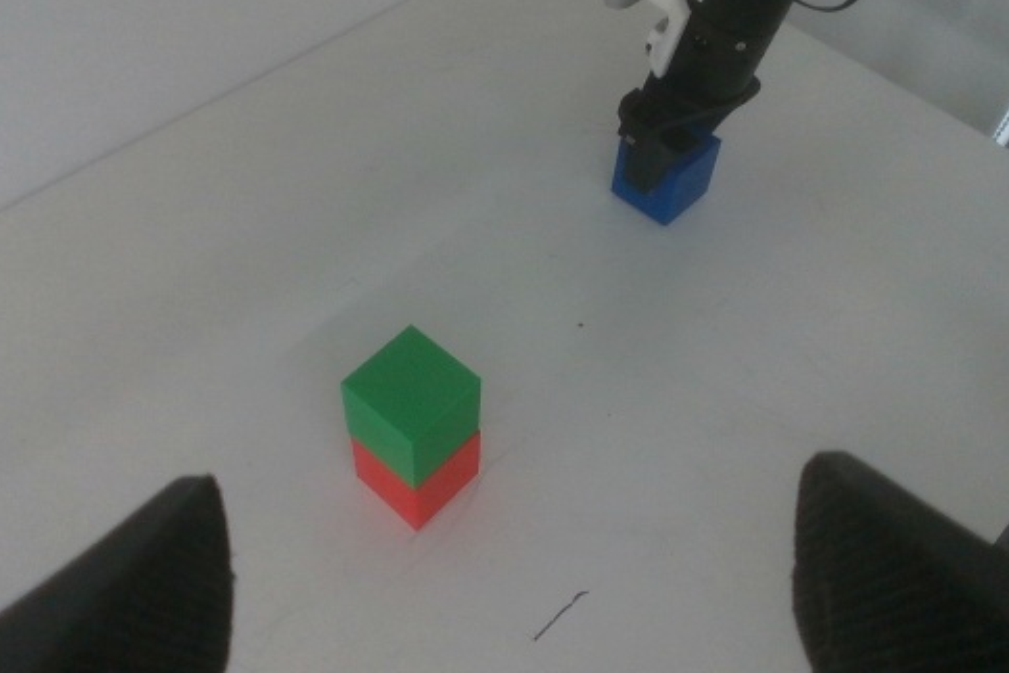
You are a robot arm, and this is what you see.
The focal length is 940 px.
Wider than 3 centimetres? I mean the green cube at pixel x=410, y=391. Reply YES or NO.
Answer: YES
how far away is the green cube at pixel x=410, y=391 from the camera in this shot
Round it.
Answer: 46 centimetres
